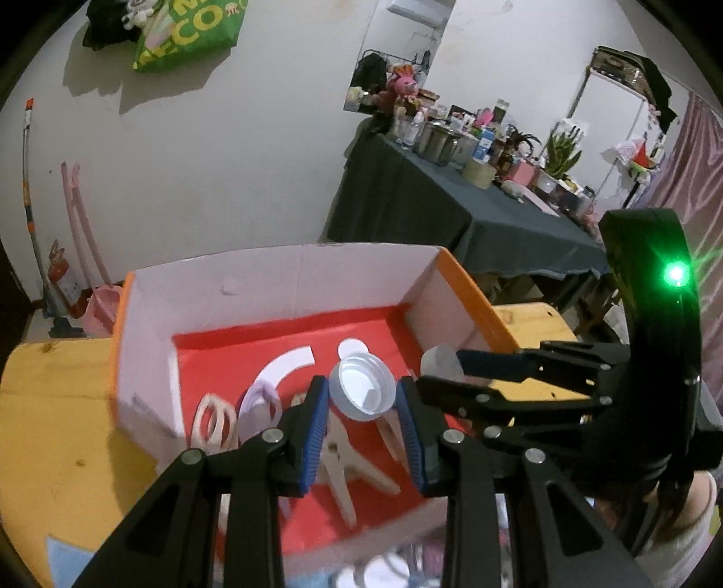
Of the two, the point at (523, 142) and the point at (415, 241), the one nearest the camera is the point at (415, 241).
Seen from the camera, the point at (566, 141) lies at a depth of 76.4 centimetres.
Measured from the camera, the container at pixel (279, 276) is 21.9 centimetres away.
Relative to the camera, the point at (274, 395) sits at a depth of 21.3 centimetres.
The estimated distance from the container at pixel (279, 276) to the point at (478, 244) is 52.8 centimetres.
Checking the point at (321, 477) against the point at (478, 244), the one with less depth is the point at (321, 477).
The distance from the camera to the point at (435, 477) comes out to 6.5 centimetres.
The distance of the point at (321, 477) from the point at (274, 395) is about 7.8 centimetres.
